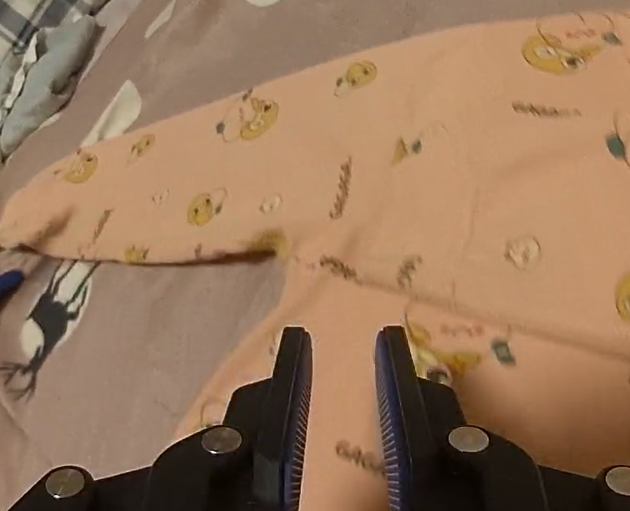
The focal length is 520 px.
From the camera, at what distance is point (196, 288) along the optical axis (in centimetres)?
25.1

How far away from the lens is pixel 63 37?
588 mm

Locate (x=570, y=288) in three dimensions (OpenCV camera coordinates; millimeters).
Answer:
(86, 12, 160)

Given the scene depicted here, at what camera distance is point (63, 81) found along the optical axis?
520mm

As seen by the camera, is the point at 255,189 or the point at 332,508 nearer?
the point at 332,508

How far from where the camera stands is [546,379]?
0.484 feet

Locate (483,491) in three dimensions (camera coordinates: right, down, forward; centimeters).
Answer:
(2.4, 3.5, 6.7)

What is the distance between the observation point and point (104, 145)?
38.8 centimetres

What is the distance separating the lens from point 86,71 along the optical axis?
0.543m

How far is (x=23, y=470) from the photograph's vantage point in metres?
0.233

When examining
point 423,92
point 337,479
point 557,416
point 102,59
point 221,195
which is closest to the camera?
point 557,416

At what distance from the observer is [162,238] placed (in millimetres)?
283

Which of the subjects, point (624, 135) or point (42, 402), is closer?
point (624, 135)

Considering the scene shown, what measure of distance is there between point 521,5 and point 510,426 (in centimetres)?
23.0

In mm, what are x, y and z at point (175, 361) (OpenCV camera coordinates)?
(-65, 50, 230)

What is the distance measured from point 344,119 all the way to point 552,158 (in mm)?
115

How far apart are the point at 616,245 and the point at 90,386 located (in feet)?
0.821

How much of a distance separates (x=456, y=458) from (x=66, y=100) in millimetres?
571

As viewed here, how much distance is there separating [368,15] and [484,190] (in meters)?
0.179

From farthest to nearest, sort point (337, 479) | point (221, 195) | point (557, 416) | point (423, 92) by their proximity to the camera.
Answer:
point (221, 195), point (423, 92), point (337, 479), point (557, 416)

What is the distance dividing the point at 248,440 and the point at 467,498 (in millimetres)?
36

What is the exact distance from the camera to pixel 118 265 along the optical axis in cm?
29.4

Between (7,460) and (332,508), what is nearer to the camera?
(332,508)
